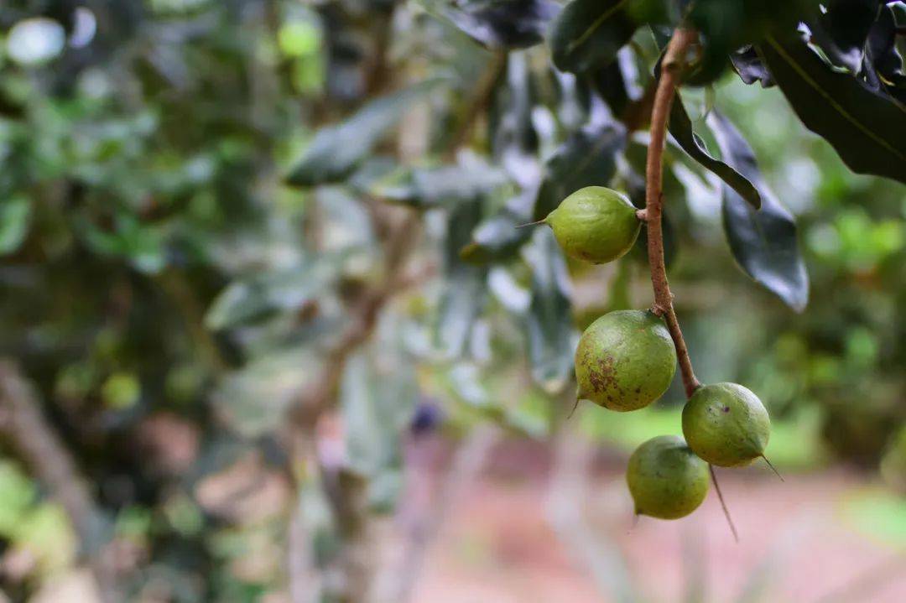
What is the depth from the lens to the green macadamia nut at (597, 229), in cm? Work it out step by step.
Edges: (564, 252), (629, 199)
Real size across the line of sight ≈ 3.4 cm
Apparent size = √((629 − 564)² + (252 − 199)²) = 84 px
Focal length ≈ 770 px
Depth = focal length × real size / apparent size = 770 × 3.4 / 84 = 31.2 cm
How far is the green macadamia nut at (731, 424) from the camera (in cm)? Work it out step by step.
Edges: (681, 423), (770, 423)
Real size across the line of sight ≈ 3.7 cm
Apparent size = 770 − 681 = 89 px
Depth = focal length × real size / apparent size = 770 × 3.7 / 89 = 32.0 cm
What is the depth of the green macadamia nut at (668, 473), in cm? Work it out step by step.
Edges: (625, 477), (710, 478)
Real size across the line of sight ≈ 4.0 cm
Apparent size = √((710 − 625)² + (478 − 477)²) = 85 px
Depth = focal length × real size / apparent size = 770 × 4.0 / 85 = 36.2 cm
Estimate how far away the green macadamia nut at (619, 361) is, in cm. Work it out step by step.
Edges: (574, 361), (677, 361)
Real size across the line of sight ≈ 4.2 cm
Apparent size = 677 − 574 = 103 px
Depth = focal length × real size / apparent size = 770 × 4.2 / 103 = 31.4 cm
